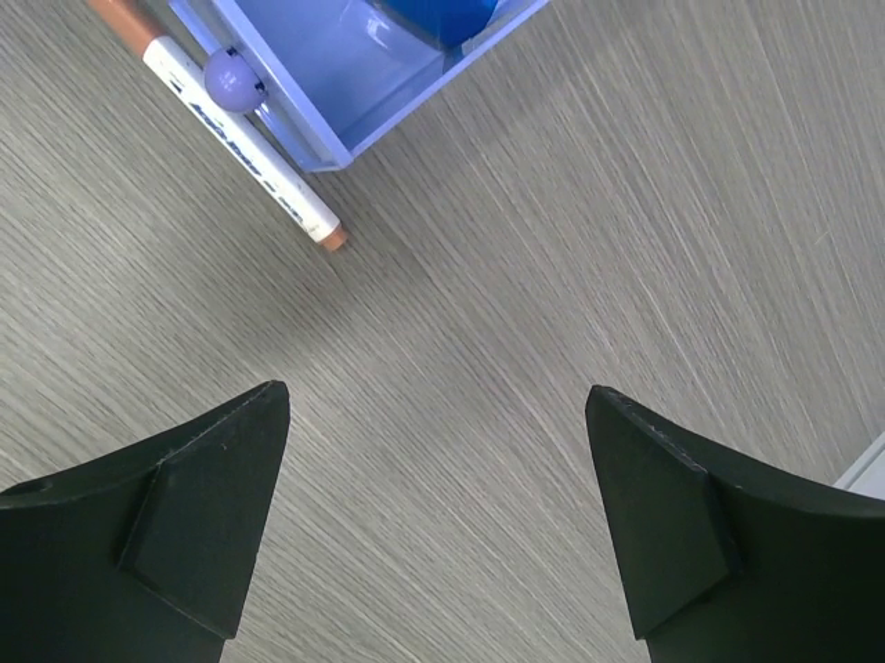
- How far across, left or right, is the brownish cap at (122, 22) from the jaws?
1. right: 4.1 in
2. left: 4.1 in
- 2
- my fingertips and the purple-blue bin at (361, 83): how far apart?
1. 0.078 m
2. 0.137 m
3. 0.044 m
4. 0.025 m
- 2
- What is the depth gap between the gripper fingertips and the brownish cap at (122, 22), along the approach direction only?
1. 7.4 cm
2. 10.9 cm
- 2
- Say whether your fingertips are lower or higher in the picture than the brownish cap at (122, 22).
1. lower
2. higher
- 1
